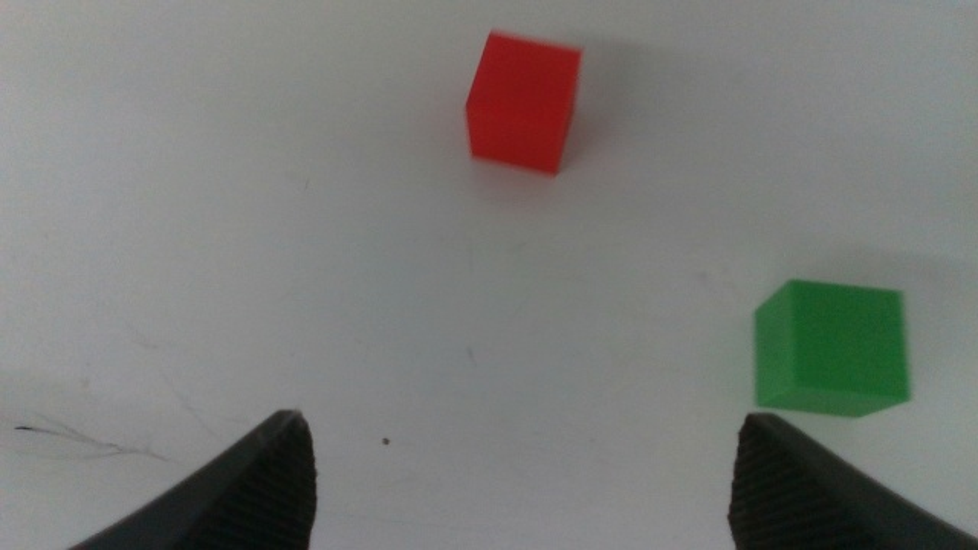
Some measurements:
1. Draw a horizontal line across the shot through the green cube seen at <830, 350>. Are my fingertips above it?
no
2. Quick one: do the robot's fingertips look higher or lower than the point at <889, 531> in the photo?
higher
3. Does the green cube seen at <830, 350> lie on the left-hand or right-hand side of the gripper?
right
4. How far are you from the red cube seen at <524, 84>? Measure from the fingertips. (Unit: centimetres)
26.3 cm
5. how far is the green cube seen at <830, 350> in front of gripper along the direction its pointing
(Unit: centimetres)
17.4 cm
